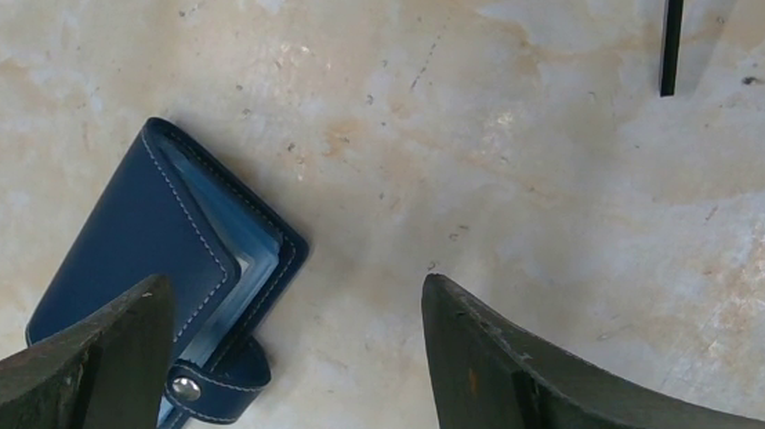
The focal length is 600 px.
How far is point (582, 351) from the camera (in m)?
0.170
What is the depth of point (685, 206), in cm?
15.6
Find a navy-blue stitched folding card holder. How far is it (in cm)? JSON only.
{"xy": [181, 225], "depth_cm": 19.3}
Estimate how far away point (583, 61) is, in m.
0.162
